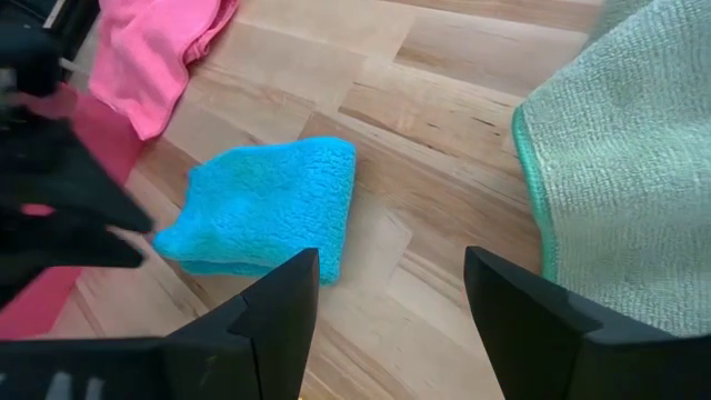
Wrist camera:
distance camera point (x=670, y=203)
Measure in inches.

Somewhere near 5.0 in.

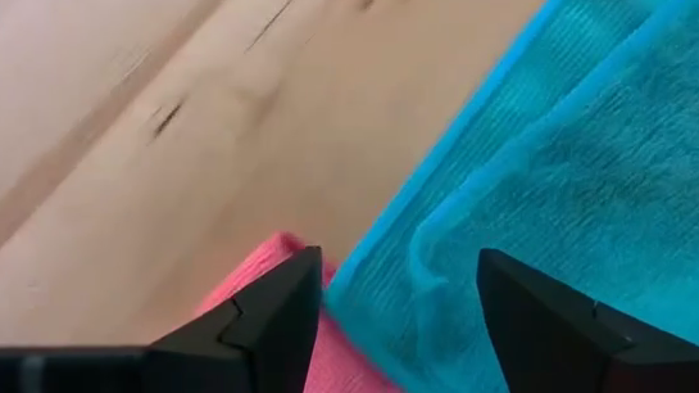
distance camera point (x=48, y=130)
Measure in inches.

Somewhere near 5.1 in.

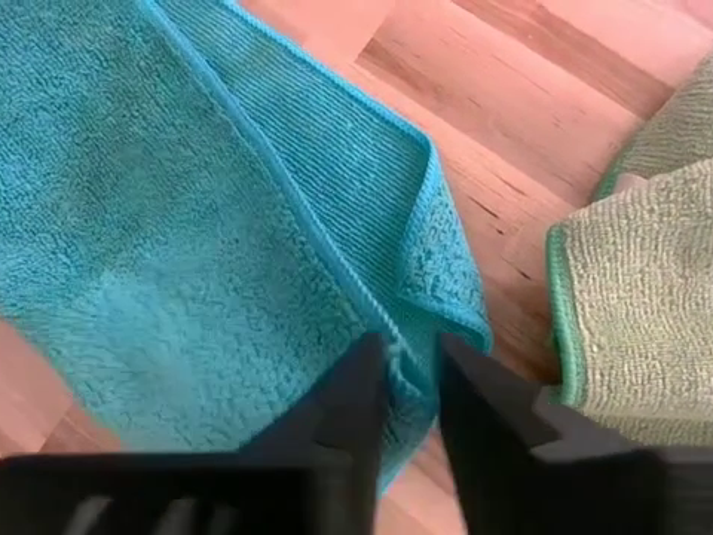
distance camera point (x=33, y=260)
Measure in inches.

Somewhere near 8.1 in.

